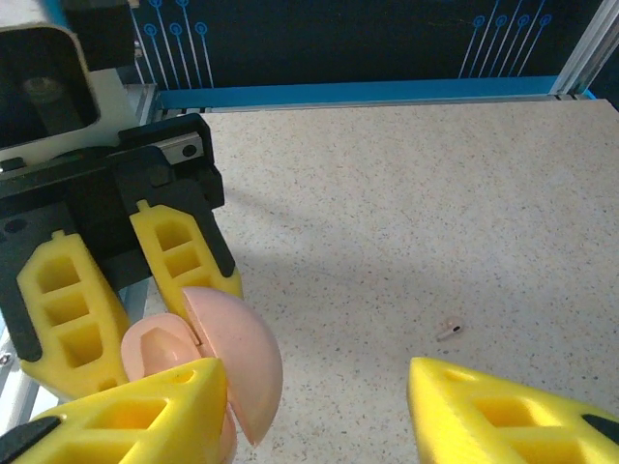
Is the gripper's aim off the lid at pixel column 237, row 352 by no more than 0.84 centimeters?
No.

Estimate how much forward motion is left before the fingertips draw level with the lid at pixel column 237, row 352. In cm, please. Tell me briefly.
About 0.8 centimeters, forward only.

